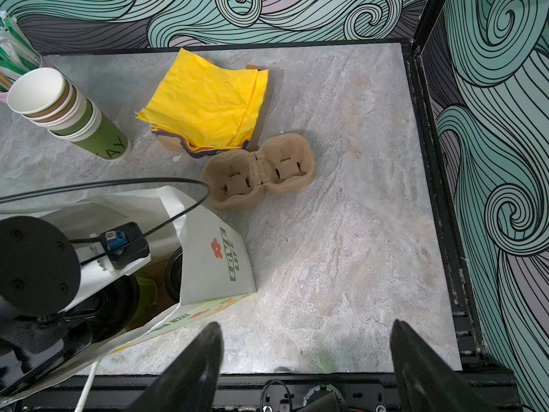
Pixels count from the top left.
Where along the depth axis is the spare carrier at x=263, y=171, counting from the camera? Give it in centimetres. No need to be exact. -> 45
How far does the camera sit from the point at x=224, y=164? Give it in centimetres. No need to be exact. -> 48
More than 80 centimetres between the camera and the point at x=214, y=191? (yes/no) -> No.
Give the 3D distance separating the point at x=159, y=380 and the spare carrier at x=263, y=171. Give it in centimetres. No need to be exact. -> 40
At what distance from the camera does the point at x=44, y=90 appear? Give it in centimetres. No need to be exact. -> 43
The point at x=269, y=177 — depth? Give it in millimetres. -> 453
